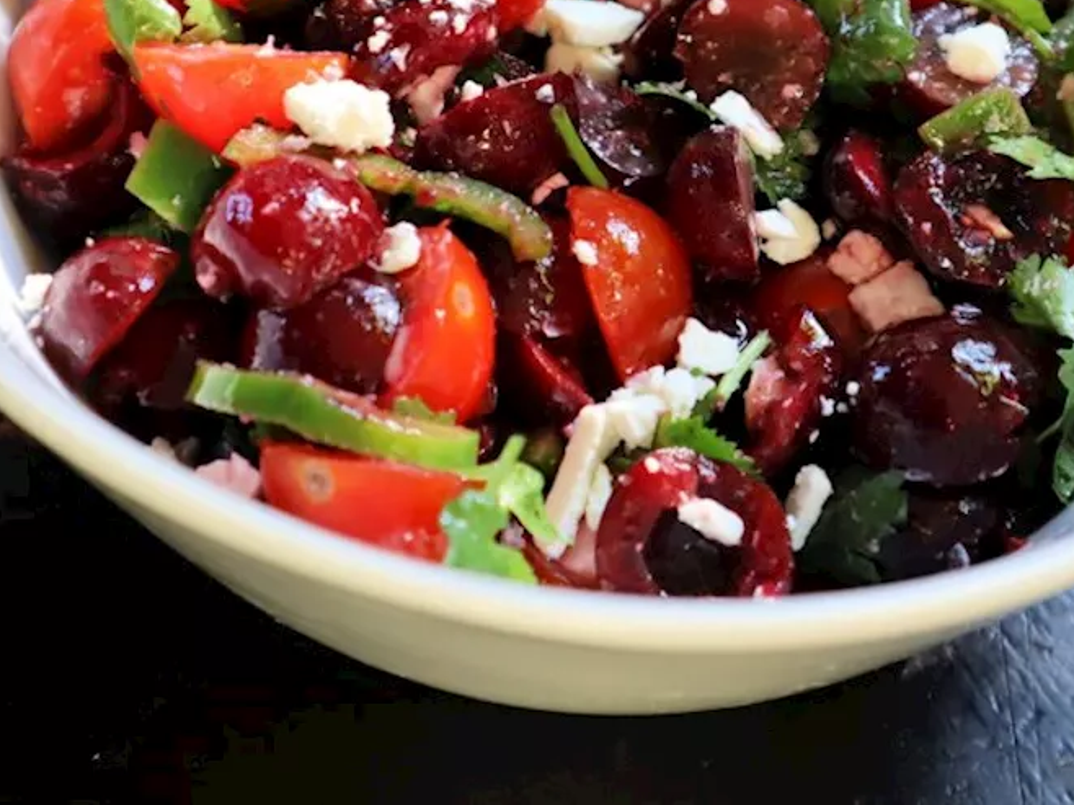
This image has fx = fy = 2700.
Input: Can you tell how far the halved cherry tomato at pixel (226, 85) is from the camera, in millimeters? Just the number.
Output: 335
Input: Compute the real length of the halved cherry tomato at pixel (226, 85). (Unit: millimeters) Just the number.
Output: 25
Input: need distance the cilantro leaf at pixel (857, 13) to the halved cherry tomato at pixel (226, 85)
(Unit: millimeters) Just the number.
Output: 85
